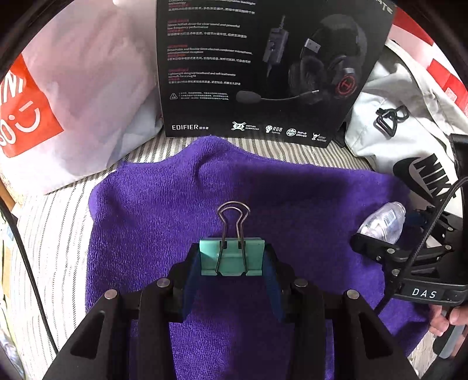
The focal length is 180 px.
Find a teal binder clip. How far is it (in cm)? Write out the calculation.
Position in the image: (225, 256)
Endpoints: (205, 238), (260, 238)
Span in the image = 260 − 205 = 55 px
Actual span ≈ 3.6 cm
Depth = focal length × actual span / span in the image = 180 × 3.6 / 55 = 11.8 cm
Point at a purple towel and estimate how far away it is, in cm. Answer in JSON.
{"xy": [150, 210], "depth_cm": 11.8}
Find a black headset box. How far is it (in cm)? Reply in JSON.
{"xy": [281, 70], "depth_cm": 12.2}
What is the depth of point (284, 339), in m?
0.099
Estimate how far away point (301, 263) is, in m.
0.129
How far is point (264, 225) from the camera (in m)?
0.140
